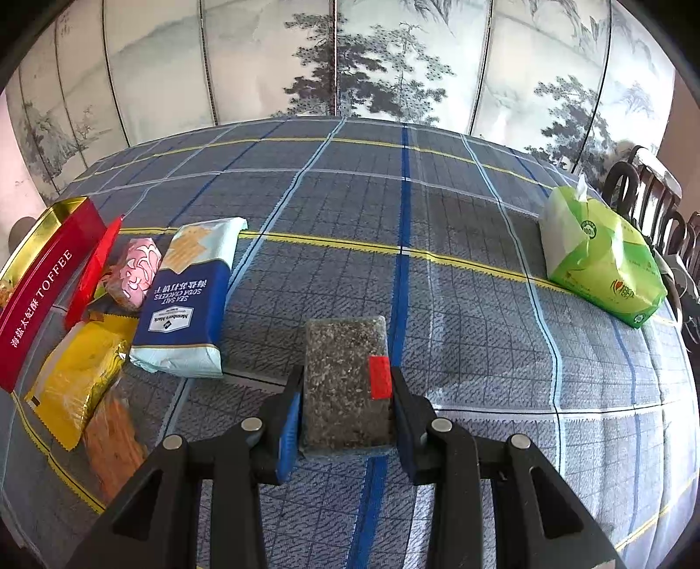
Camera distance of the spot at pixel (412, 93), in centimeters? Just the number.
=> 67
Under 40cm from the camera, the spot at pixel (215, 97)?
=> Nope.
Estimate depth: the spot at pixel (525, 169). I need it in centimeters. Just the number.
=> 32
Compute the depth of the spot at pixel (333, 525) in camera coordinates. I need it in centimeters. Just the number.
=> 9
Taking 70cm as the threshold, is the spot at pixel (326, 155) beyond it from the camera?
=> Nope.
